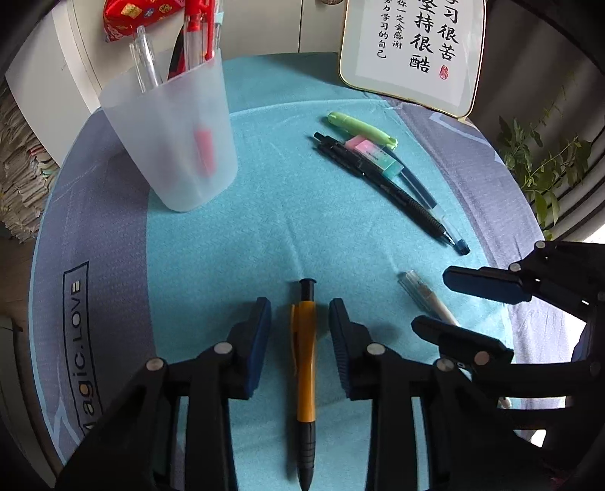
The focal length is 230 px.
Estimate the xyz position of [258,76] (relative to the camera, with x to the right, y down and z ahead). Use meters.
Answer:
(-0.058, -0.215, 0.232)

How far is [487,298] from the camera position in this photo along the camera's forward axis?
0.345 ft

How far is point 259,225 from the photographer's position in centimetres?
14.9

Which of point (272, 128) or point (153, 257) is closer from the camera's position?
point (153, 257)

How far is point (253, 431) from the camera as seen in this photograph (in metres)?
0.096

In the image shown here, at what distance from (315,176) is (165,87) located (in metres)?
0.122

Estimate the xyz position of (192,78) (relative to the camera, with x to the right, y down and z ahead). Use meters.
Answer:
(-0.050, -0.075, 0.074)

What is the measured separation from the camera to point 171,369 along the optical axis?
64 mm

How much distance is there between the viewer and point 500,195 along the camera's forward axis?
185 mm

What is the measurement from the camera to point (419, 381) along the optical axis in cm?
6.3

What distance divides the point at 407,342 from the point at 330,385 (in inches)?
2.08

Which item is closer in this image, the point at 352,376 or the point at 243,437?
the point at 352,376

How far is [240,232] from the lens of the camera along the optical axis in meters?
0.145

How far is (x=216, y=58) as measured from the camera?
7.9 centimetres

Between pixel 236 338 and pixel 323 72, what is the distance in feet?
1.043

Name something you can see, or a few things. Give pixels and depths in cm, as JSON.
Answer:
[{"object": "orange-and-black click pen", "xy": [304, 363], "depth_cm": 11.2}]

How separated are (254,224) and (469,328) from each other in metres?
0.167

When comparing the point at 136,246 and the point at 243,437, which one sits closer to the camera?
the point at 243,437
